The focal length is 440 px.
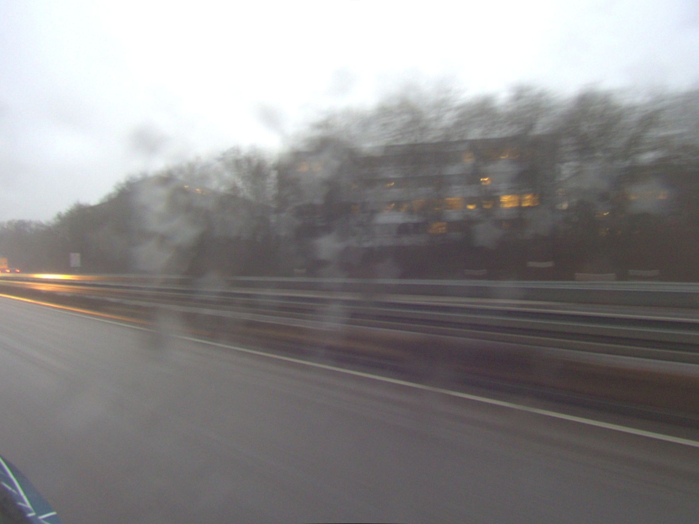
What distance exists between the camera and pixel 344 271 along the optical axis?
3611 centimetres

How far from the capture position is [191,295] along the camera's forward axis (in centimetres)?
1211

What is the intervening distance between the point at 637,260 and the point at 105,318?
2608 cm

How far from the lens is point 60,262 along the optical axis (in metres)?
65.1

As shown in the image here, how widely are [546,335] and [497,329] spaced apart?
2.04 ft

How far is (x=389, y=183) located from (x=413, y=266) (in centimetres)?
812

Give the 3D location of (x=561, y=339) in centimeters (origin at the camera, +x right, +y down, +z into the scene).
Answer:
(256, 90, 522)

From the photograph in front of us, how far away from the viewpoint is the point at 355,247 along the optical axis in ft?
122

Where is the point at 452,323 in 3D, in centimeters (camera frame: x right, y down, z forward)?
(150, 87, 630)

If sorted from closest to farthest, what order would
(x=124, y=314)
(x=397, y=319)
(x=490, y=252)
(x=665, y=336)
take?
(x=665, y=336), (x=397, y=319), (x=124, y=314), (x=490, y=252)

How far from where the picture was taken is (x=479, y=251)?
2911 centimetres

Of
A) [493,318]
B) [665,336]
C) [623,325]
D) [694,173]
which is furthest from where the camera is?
[694,173]

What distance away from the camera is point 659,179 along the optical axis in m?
25.3

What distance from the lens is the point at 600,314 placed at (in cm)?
533

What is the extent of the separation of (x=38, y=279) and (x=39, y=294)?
1054 mm

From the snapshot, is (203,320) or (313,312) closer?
(313,312)

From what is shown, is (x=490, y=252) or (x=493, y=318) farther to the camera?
(x=490, y=252)

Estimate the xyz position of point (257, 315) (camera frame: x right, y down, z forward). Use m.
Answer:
(-1.95, 1.09, 9.24)

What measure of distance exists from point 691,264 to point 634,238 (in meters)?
3.82

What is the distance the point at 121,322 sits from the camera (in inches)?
501

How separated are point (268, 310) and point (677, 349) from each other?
22.5 ft

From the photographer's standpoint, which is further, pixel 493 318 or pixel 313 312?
pixel 313 312

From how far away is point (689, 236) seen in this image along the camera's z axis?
24013mm
